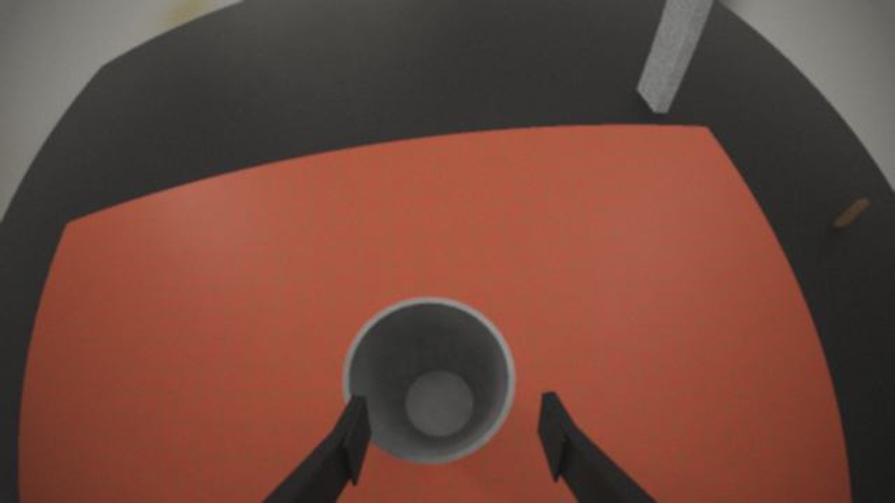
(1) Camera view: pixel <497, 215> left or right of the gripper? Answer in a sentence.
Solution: To bring the tool in line with pixel <497, 215>, nudge it right.
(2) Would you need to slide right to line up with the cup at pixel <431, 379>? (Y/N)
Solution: N
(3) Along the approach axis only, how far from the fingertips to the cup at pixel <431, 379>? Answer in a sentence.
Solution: The approach depth from the fingertips to the cup at pixel <431, 379> is about 116 millimetres.
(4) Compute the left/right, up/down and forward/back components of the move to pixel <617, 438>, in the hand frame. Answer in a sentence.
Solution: I can touch pixel <617, 438> with my fingertips by moving 130 millimetres to the right, 94 millimetres down and 80 millimetres forward.
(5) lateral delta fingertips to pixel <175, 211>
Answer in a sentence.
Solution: The left-right offset of pixel <175, 211> with respect to the end effector is 346 millimetres to the left.
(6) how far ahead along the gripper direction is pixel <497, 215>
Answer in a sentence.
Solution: The fingertips would come level with pixel <497, 215> after a forward move of 220 millimetres.
